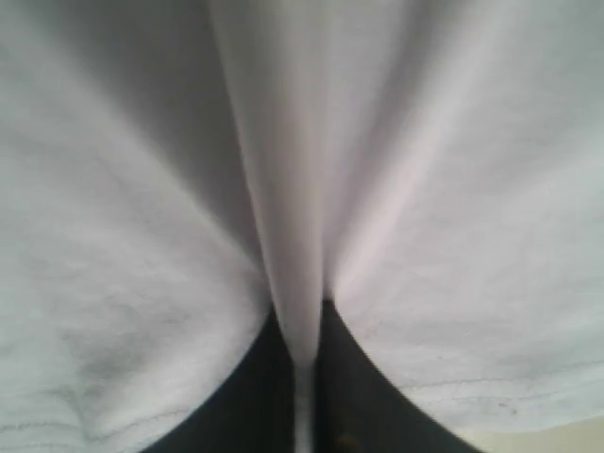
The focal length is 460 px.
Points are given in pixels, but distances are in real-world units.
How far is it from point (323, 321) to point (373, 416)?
36 millimetres

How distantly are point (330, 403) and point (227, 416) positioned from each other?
0.017 m

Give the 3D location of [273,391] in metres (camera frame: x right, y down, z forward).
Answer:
(-0.004, 0.030, 0.077)

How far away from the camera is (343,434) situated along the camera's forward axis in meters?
0.065

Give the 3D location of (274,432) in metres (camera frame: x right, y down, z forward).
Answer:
(-0.004, 0.031, 0.064)

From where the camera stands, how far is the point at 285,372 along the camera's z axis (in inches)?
3.30

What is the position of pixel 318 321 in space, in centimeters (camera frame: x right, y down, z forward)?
(0.4, 2.5, 10.5)

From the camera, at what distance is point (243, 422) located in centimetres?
6.7

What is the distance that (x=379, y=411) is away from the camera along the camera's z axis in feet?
0.234

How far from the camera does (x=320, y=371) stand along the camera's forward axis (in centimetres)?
8.9

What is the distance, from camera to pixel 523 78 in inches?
4.03

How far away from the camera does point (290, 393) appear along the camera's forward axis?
0.079 metres

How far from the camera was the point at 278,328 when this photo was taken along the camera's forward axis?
3.93 inches

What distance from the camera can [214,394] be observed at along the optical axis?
0.249 feet
